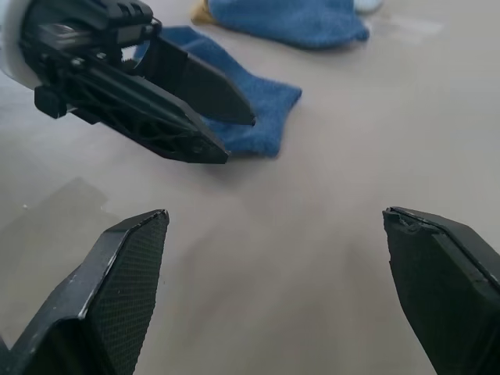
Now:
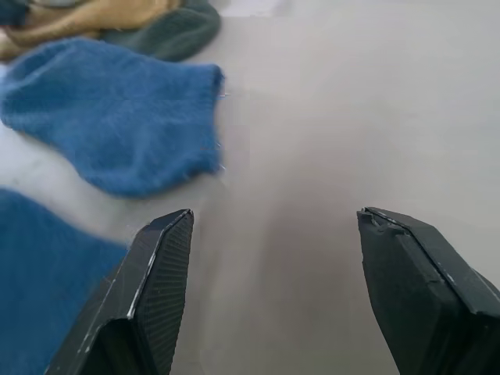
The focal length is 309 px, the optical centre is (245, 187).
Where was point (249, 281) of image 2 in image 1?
[334, 163]
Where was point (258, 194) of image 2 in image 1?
[347, 130]
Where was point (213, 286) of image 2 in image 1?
[313, 160]
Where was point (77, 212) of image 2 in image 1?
hidden
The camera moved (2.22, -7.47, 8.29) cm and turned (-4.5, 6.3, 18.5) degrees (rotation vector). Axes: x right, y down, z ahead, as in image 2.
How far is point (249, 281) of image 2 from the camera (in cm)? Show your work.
Match in image 1: (334, 163)
Lens distortion: small
With the camera's turn undone = (334, 163) rotated by (4.5, -6.3, -18.5) degrees = (284, 118)
Shift in y = 118 - 281 = -163 px
Pixels from centre = 118 - 187 = -69 px
Depth = (focal length * move down - pixels from centre * move ahead) / shift = (309 * (-7.47) - (-69) * 8.29) / (-163) = (-2308.23 - (-572.01)) / (-163) = -1736.22 / (-163) = 10.7 cm
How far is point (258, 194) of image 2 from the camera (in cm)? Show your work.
Match in image 1: (347, 130)
Lens distortion: small
With the camera's turn undone = (347, 130) rotated by (4.5, -6.3, -18.5) degrees = (286, 83)
Shift in y = 83 - 194 = -111 px
Pixels from centre = 83 - 187 = -104 px
Depth = (focal length * move down - pixels from centre * move ahead) / shift = (309 * (-7.47) - (-104) * 8.29) / (-111) = (-2308.23 - (-862.16)) / (-111) = -1446.07 / (-111) = 13.0 cm
